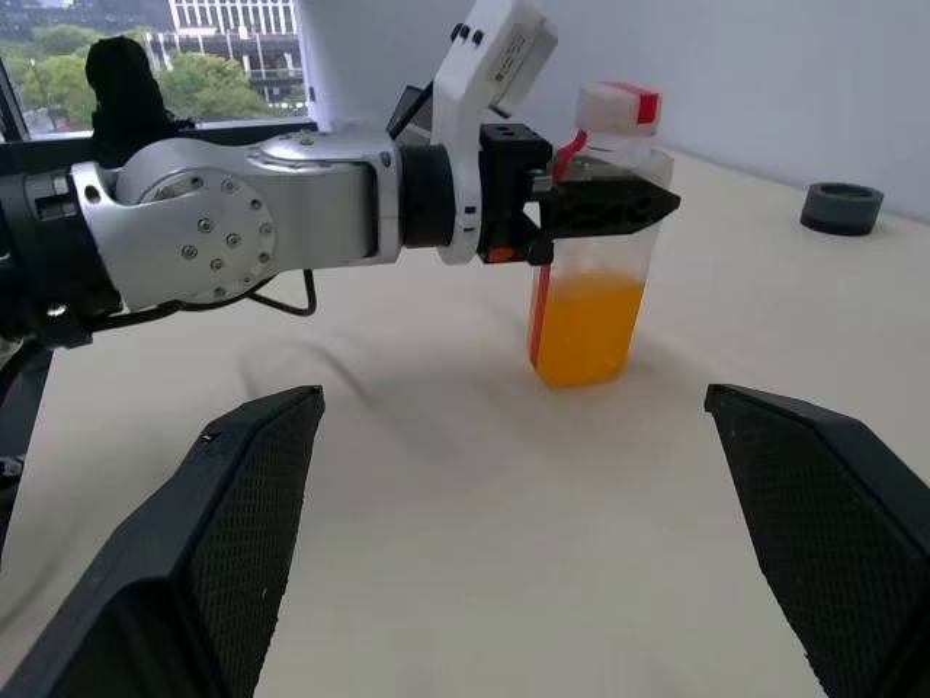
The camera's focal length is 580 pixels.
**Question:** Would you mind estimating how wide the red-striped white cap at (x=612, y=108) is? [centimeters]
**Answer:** Roughly 2.7 cm.

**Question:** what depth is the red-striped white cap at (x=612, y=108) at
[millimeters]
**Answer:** Roughly 290 mm.

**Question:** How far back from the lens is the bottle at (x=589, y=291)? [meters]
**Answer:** Roughly 0.324 m.

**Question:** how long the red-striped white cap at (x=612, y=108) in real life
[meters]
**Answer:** Roughly 0.042 m.

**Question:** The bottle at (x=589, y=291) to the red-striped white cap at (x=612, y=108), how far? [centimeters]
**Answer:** Roughly 9.6 cm.

